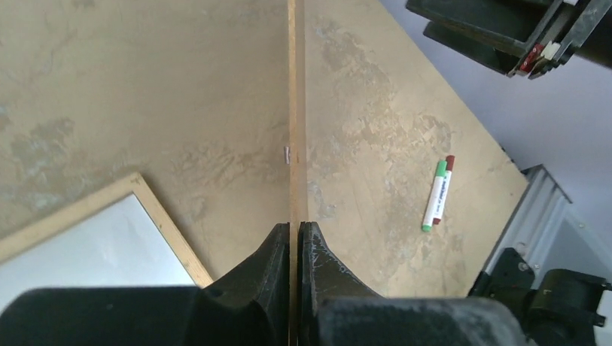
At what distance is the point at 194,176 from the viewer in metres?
0.38

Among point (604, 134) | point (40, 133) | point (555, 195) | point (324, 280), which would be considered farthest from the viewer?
point (555, 195)

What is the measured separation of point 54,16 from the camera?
1.223 ft

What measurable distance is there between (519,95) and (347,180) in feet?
1.17

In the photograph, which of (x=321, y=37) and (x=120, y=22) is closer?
(x=120, y=22)

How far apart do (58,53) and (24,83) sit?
0.05 m

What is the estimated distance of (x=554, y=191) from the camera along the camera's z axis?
0.60m

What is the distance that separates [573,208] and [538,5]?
24.31 inches

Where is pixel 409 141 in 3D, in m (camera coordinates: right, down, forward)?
(0.167, -0.050, 0.513)

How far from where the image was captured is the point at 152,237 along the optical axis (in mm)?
345

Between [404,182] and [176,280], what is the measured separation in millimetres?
337

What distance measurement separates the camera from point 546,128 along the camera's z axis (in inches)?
21.72

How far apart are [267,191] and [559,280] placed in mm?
377

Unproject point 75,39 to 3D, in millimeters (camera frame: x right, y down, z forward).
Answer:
(-263, -153, 374)

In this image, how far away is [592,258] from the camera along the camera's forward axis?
59.3cm

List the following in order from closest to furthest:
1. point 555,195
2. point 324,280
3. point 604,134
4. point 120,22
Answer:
point 324,280 → point 120,22 → point 604,134 → point 555,195

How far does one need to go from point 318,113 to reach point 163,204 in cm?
23.6

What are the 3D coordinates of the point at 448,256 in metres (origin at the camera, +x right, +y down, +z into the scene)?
(0.217, 0.128, 0.484)

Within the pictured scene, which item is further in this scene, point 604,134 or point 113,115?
point 604,134

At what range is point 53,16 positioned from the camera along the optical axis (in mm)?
373

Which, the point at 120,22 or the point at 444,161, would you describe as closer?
the point at 120,22

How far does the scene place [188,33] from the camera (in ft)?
1.40

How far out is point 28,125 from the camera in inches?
13.26
